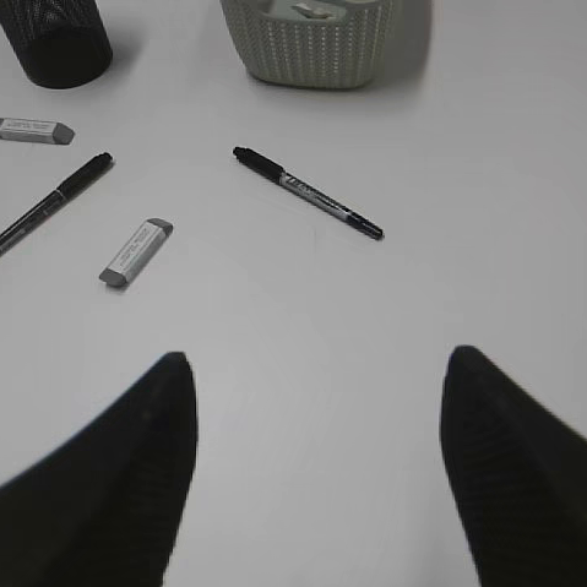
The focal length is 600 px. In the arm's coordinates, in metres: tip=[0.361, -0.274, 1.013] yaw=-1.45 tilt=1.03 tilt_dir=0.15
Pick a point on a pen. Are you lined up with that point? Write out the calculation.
Pen: at (254, 159)
Going straight down, the gripper lands at: (339, 575)
Error right in the image ≈ -0.058 m
Error up in the image ≈ 0.287 m
Image right, in the arm's axes = (cos(yaw), sin(yaw)) = (cos(-1.45), sin(-1.45)) = (0.121, -0.993)
Image up, in the arm's axes = (-sin(yaw), cos(yaw)) = (0.993, 0.121)
Move = error right * image right + error up * image up = -0.058 * (0.121, -0.993) + 0.287 * (0.993, 0.121) = (0.278, 0.092) m
Goal = tip + move = (0.361, -0.274) + (0.278, 0.092) = (0.639, -0.182) m
Length of the move = sqrt(0.278^2 + 0.092^2) = 0.293 m
Lined up (within 0.02 m)? 0.293 >= 0.02, so no
